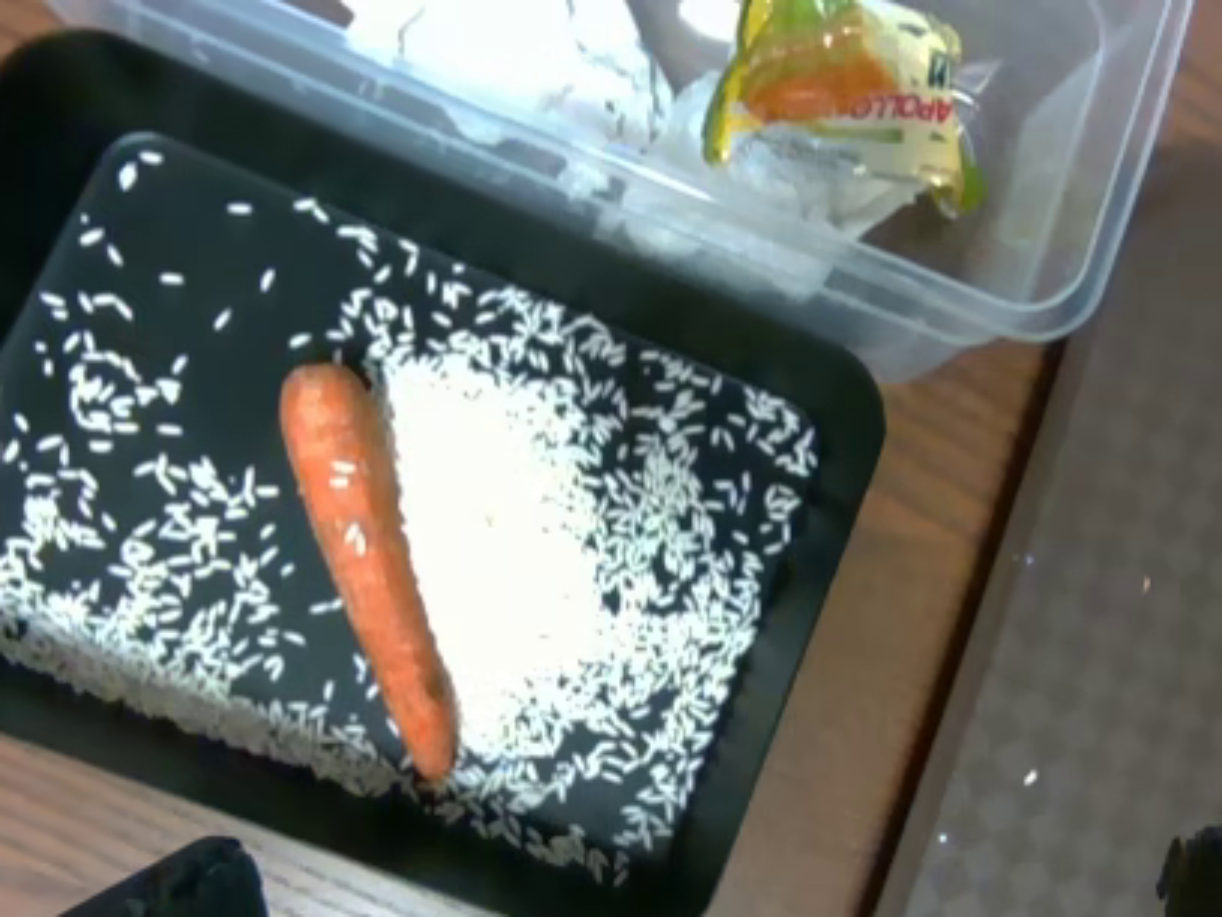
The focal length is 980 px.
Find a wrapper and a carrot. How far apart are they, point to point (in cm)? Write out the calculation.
Wrapper: pixel (849, 70), depth ≈ 30.2 cm
Carrot: pixel (366, 570), depth ≈ 28.3 cm
Offset in the image plane ≈ 21.1 cm
Depth offset = 30.2 - 28.3 = 1.9 cm
Distance = sqrt(offset in the image plane^2 + depth offset^2) = sqrt(21.1^2 + 1.9^2) = 21.2 cm
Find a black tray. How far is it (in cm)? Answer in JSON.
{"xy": [660, 888], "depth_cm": 29.8}
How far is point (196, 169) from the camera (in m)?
0.310
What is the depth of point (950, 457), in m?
0.338
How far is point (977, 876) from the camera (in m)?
0.322
